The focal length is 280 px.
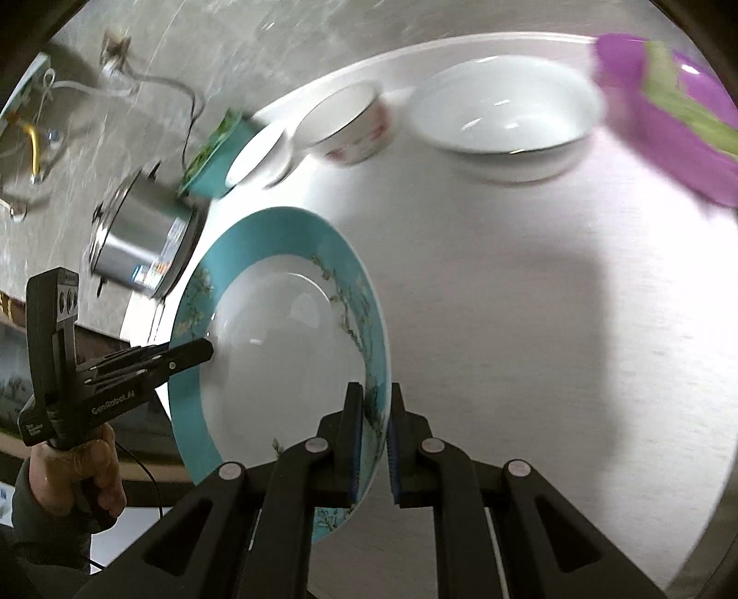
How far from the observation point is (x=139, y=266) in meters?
0.394

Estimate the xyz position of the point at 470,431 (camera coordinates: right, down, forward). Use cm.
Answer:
(6.0, 6.6, 15.0)

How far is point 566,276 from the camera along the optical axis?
14.3cm

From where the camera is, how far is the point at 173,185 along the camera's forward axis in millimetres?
573

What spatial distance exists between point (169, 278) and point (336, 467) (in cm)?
55.5

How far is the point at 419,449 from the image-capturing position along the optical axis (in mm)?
74

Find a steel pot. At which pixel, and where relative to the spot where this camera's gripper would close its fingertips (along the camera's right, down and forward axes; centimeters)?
(143, 235), offset (-41.3, -18.9, 24.7)

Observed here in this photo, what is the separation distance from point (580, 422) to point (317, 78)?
512 millimetres

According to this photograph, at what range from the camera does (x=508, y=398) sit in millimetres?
144

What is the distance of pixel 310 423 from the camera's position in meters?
0.147

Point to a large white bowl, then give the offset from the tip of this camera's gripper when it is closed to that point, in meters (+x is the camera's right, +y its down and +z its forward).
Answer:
(507,120), offset (0.129, -0.224, 0.064)

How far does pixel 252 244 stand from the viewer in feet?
0.579

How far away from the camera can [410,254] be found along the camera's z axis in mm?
207

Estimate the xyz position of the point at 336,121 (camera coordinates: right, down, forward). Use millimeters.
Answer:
(-40, -236, 277)

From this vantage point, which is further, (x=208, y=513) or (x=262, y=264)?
(x=262, y=264)

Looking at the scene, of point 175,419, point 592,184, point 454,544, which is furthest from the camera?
point 175,419

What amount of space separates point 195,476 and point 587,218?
330 mm

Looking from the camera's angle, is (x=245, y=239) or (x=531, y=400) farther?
(x=245, y=239)

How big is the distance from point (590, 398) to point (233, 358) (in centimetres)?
23.4
